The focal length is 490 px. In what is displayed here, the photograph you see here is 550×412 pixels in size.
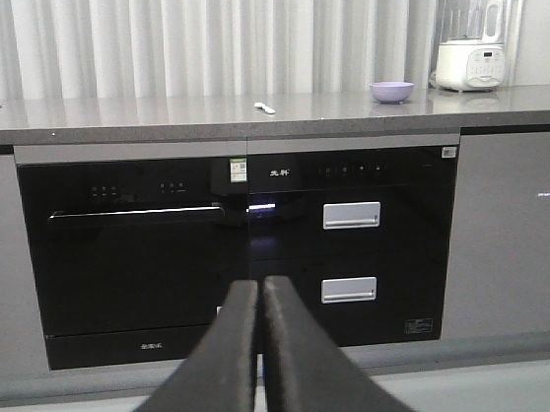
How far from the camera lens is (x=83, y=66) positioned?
1.813 m

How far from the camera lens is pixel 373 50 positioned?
1.871 meters

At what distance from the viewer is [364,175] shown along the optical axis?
136.4 centimetres

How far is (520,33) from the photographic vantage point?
1.917 metres

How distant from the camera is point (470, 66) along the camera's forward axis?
1.722 meters

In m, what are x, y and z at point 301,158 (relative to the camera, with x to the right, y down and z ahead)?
(0.071, -0.129, 1.319)

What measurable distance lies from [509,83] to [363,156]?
994 millimetres

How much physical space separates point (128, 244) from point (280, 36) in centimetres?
99.5

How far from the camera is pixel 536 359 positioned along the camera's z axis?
5.477 ft

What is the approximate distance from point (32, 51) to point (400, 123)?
1332 millimetres

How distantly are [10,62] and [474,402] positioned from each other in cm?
192.4

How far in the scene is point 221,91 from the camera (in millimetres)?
1885

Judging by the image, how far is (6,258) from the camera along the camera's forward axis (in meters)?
1.278

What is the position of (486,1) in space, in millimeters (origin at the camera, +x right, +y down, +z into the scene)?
(739, -717, 1728)

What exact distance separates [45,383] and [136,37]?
1.190m

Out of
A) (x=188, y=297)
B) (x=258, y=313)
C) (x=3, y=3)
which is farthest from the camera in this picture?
(x=3, y=3)

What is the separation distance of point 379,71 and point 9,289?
4.926 feet

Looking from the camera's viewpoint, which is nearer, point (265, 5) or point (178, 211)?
point (178, 211)

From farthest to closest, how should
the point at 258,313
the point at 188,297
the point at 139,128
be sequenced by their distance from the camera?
the point at 188,297 > the point at 139,128 > the point at 258,313

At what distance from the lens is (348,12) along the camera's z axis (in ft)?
6.030

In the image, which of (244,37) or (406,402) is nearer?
(406,402)

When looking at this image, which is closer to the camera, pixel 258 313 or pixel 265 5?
pixel 258 313

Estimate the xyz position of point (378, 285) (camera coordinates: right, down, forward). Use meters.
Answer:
(0.308, 0.237, 1.491)
